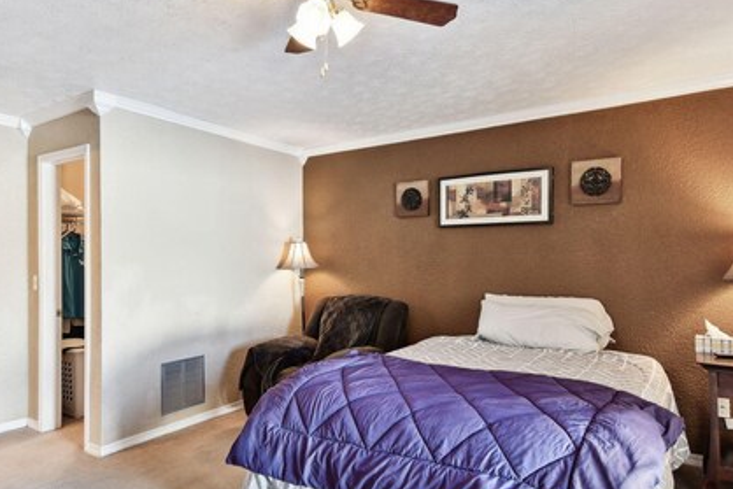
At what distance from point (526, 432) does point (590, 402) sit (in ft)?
1.18

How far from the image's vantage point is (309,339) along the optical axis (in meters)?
3.96

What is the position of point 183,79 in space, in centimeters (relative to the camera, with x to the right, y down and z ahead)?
(-108, -97, 299)

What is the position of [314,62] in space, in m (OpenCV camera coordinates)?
(-0.28, -0.98, 2.73)

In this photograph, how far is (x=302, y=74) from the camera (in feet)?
9.53

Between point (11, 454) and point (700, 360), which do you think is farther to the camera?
point (11, 454)

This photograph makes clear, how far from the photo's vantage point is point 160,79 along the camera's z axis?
299 centimetres

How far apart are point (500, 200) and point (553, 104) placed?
29.3 inches

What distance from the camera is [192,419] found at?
148 inches

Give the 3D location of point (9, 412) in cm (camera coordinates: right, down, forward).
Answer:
(-266, 126, 368)

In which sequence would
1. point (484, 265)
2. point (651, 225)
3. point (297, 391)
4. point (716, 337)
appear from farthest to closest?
point (484, 265) → point (651, 225) → point (716, 337) → point (297, 391)

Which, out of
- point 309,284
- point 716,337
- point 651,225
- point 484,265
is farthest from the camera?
point 309,284

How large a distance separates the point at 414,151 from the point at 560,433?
2.89 m

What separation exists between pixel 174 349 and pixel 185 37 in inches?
86.2

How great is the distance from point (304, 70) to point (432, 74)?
28.7 inches

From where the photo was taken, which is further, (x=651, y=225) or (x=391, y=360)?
(x=651, y=225)

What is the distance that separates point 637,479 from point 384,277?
292 cm

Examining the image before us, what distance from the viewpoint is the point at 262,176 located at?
4380 mm

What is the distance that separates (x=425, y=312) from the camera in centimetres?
404

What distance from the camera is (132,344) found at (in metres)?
3.35

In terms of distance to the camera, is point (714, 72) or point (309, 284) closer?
point (714, 72)

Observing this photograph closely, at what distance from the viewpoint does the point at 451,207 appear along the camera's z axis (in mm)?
3910

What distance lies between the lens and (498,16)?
2.21 metres
